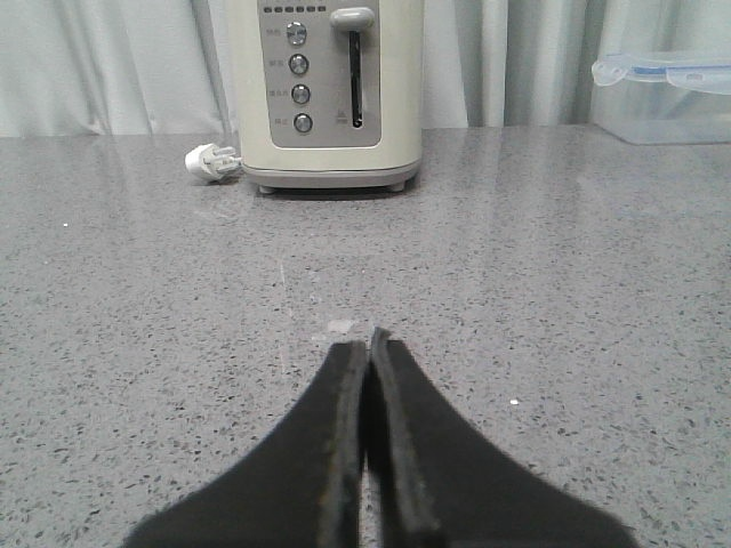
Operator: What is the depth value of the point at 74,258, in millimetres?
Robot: roughly 362 mm
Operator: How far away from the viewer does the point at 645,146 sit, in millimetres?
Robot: roughly 567 mm
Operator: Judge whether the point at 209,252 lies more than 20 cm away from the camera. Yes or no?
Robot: yes
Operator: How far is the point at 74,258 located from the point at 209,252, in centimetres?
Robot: roughly 8.5 cm
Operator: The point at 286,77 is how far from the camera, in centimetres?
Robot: roughly 40.2 cm
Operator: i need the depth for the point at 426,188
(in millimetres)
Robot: roughly 468 mm
